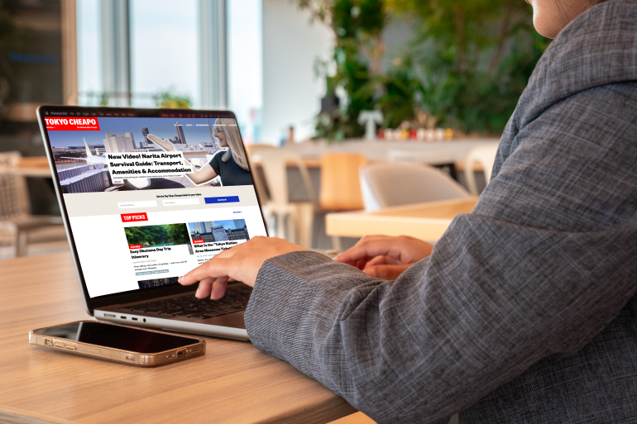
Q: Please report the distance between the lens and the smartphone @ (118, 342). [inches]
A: 33.3 inches
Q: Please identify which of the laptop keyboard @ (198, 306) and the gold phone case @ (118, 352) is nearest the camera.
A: The gold phone case
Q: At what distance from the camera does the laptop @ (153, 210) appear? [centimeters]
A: 100.1 centimeters
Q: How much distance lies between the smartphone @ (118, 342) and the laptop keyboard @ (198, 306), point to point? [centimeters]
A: 14.4 centimeters
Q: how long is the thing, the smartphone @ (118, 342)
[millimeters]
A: 146 millimeters
